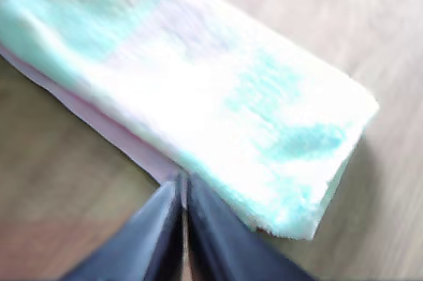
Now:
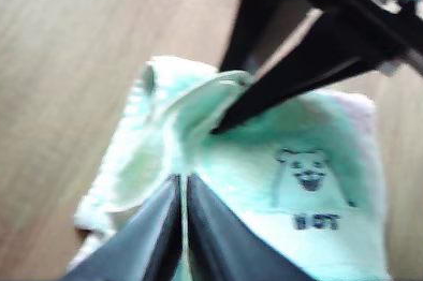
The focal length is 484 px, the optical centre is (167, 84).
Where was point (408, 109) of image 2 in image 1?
out of view
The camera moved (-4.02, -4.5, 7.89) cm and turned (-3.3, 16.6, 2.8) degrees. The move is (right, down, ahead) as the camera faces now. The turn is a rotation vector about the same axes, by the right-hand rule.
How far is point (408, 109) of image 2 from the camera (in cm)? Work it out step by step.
In image 1: out of view, so can't triangulate
Depth by eye ~ 29.5 cm
